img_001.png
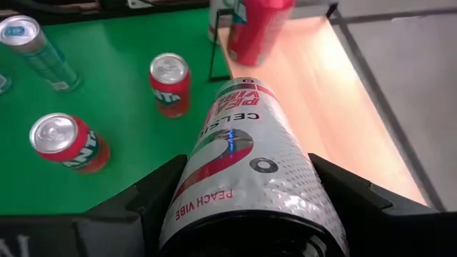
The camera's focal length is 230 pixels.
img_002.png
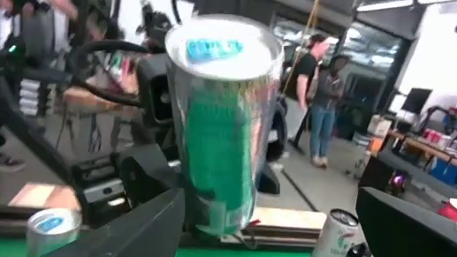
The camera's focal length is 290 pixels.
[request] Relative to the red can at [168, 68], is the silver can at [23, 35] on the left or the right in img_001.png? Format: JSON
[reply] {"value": "left"}
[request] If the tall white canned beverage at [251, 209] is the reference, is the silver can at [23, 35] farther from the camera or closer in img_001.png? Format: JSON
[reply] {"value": "farther"}
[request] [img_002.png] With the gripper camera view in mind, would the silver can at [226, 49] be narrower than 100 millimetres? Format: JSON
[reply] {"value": true}
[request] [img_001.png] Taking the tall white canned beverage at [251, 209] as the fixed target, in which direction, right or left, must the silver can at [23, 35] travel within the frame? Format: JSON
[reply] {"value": "right"}
